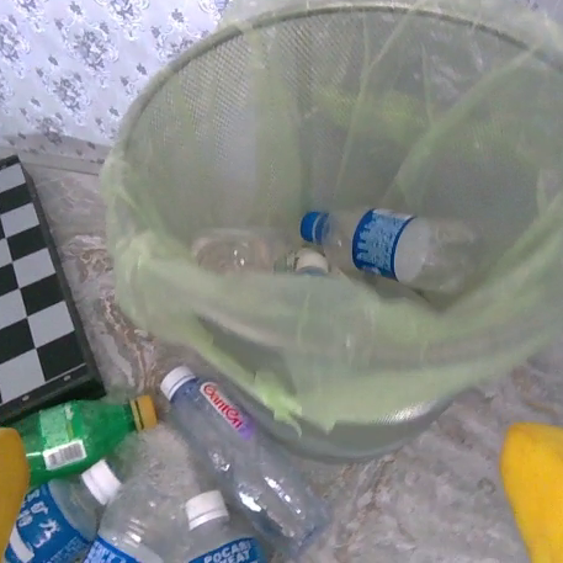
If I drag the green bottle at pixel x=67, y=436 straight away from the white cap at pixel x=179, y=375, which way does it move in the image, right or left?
Left.
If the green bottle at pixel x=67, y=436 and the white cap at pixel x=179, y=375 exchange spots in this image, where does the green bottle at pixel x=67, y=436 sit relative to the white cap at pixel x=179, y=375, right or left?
Right.
